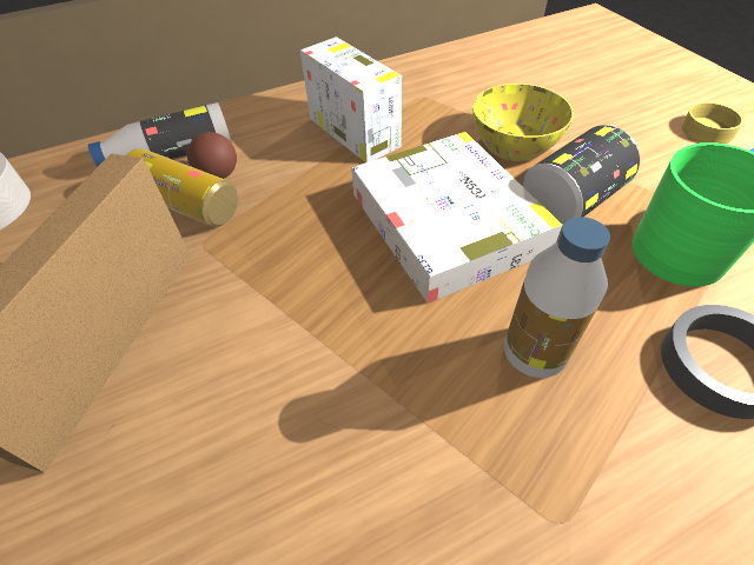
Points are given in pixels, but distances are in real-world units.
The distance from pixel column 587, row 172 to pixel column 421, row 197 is 6.5 inches.
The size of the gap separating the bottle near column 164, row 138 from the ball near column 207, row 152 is 0.6 inches.
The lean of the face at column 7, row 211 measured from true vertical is 0°.
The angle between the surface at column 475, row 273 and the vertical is 0°.
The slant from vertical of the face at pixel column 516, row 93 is 14°.
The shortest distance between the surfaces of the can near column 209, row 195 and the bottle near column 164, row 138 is 0.5 inches.
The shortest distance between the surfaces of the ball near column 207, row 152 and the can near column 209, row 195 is 0.2 inches.
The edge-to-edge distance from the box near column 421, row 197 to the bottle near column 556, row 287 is 2.4 inches.
